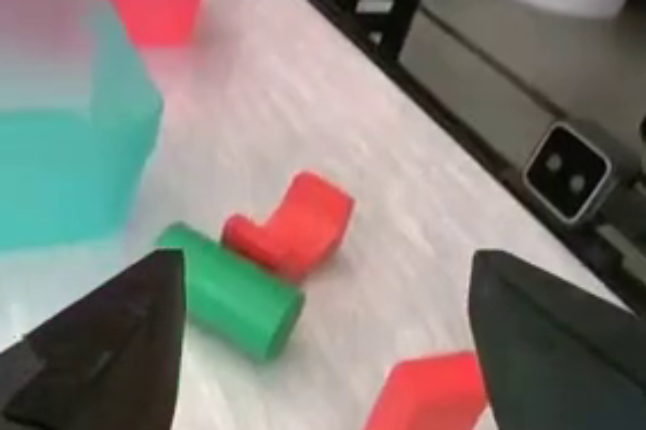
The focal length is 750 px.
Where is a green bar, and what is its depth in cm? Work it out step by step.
Location: (244, 304)
Edge pixels: (202, 326), (240, 258)
Size in the image = sqrt((240 - 202)^2 + (326 - 258)^2) = 78 px
Actual size ≈ 3.0 cm
Depth = focal length * actual size / size in the image = 750 * 3.0 / 78 = 28.8 cm
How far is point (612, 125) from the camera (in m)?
2.369
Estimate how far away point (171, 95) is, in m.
0.442
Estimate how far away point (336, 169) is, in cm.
41.2
